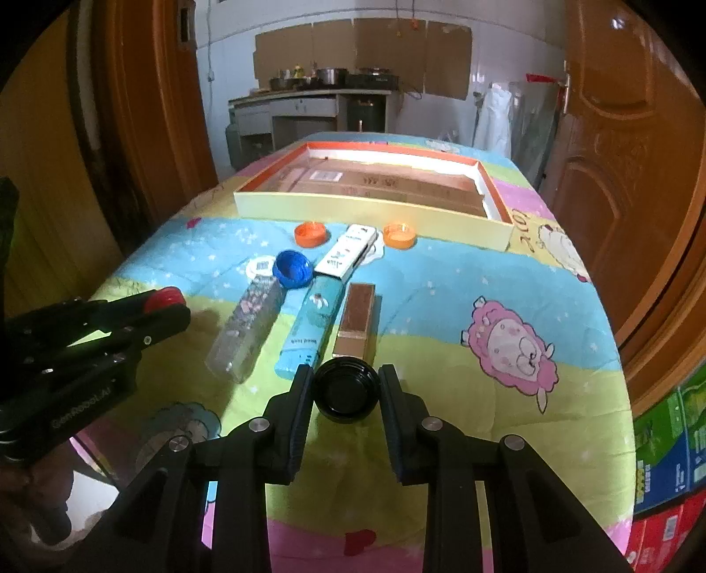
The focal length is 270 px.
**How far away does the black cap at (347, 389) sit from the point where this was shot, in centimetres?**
About 11.0 cm.

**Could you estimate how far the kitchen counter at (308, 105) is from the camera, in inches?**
Close to 56.2 in.

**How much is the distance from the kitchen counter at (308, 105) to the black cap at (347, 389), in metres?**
Around 1.882 m, point to point.

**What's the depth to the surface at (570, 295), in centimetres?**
About 20.1 cm from the camera.

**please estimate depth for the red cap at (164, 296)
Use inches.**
5.8 in.

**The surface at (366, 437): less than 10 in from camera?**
yes

